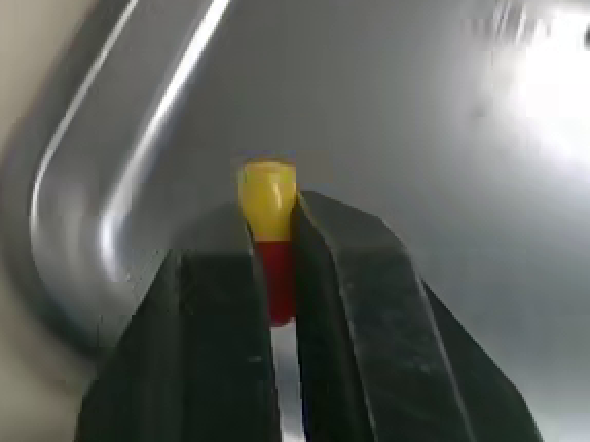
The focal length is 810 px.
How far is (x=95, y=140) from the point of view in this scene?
203 millimetres

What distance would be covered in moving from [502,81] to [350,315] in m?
0.186

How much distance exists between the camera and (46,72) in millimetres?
222

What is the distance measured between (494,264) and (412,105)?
2.02 inches

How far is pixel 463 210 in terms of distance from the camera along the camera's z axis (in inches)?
8.74

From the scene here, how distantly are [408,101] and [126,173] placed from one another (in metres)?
0.084

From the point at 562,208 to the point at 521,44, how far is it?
0.056 m

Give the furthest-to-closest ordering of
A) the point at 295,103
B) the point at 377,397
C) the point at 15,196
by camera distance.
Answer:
the point at 295,103
the point at 15,196
the point at 377,397

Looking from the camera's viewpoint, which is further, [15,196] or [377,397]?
[15,196]

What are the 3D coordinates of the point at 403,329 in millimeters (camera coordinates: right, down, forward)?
(9, 9, 71)

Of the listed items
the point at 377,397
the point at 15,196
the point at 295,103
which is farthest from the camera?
the point at 295,103

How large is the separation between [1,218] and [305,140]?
0.286 feet

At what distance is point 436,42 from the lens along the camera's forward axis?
0.247 meters

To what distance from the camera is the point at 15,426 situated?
174 millimetres

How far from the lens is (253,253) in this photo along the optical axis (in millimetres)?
80

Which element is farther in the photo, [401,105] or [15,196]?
[401,105]

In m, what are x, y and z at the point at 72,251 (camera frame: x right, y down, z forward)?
(-0.053, 0.007, 0.189)

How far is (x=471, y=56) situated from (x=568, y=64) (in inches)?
1.13

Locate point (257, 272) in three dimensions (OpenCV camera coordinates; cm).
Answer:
(-0.4, 0.5, 7.7)

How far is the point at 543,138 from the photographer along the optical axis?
235 mm

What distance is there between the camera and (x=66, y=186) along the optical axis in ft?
0.635

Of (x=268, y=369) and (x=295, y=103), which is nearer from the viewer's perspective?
(x=268, y=369)

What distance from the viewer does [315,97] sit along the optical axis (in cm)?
23.3
